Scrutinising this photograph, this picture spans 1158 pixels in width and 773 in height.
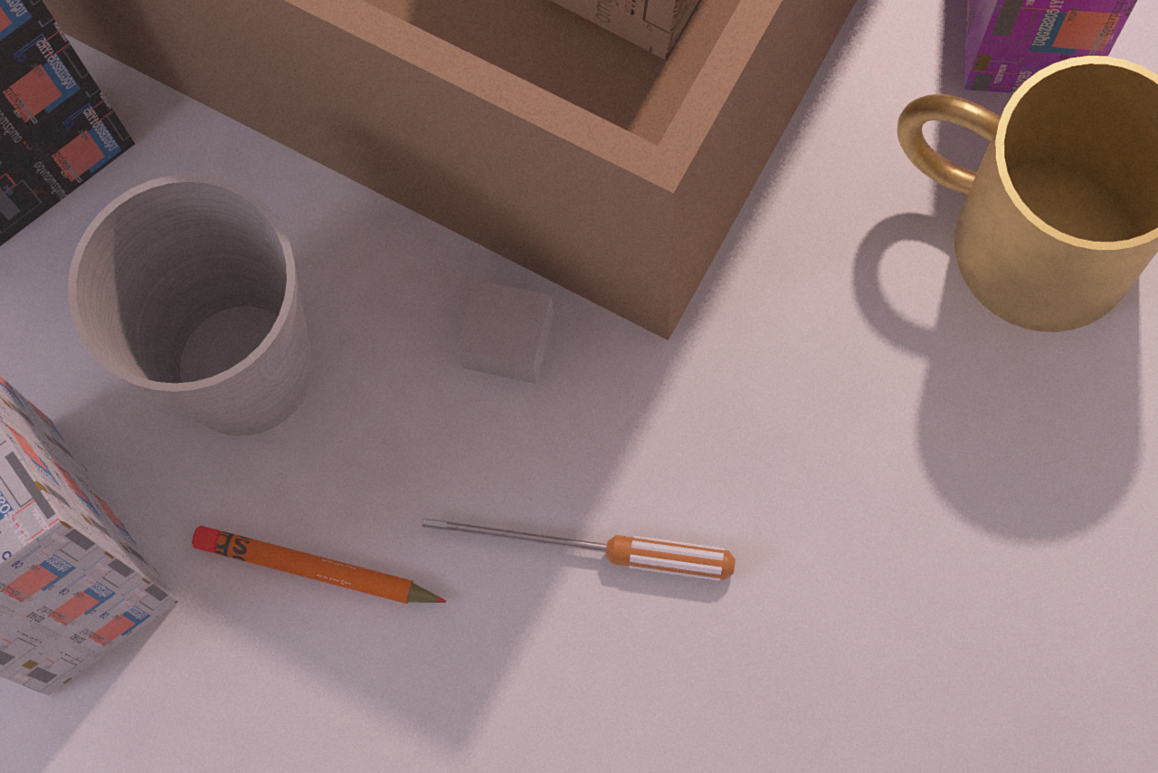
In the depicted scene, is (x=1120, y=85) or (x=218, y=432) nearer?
(x=1120, y=85)

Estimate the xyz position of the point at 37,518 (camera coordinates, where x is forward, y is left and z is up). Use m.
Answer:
(0.643, 0.176, -0.043)

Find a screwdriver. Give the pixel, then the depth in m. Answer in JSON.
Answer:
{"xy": [624, 550], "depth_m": 0.786}

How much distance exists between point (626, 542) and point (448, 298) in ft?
0.428

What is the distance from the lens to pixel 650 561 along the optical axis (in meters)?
0.785

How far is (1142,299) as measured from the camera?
2.688ft

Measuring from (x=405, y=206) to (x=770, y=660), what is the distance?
24.4 centimetres

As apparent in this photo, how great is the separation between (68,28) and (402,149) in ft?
0.613

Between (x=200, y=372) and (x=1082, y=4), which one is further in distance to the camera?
(x=200, y=372)

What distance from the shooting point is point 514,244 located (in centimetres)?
80.9

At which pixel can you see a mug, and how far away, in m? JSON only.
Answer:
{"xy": [1064, 178], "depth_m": 0.830}

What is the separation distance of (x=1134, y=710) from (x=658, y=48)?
1.097ft

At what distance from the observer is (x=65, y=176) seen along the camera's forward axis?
833 mm

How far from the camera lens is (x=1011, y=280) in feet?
2.552

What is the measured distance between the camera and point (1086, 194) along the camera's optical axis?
82.8 cm

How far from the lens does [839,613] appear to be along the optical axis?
2.588ft

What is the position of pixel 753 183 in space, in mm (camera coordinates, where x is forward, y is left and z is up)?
(832, -73, 85)

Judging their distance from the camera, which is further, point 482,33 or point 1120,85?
point 482,33

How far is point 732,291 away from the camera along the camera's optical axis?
32.52 inches
